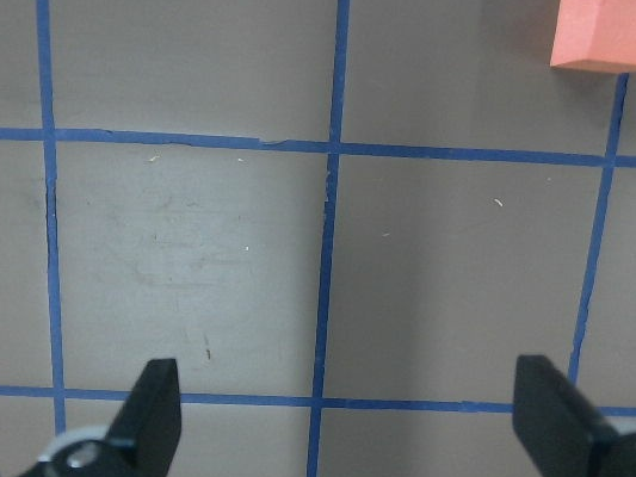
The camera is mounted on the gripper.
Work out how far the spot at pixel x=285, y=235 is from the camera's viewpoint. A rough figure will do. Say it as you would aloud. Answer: nineteen inches
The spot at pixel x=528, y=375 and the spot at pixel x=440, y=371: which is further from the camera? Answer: the spot at pixel x=440, y=371
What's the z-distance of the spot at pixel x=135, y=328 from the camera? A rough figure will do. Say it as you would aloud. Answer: twenty inches
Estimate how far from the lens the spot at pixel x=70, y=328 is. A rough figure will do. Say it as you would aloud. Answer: twenty inches
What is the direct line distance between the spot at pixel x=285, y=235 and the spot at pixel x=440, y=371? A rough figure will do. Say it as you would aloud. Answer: eight inches
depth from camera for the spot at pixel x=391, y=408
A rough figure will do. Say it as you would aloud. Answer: twenty-one inches
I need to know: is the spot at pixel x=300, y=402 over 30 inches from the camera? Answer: nope
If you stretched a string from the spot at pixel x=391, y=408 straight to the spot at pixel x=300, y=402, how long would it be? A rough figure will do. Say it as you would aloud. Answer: three inches
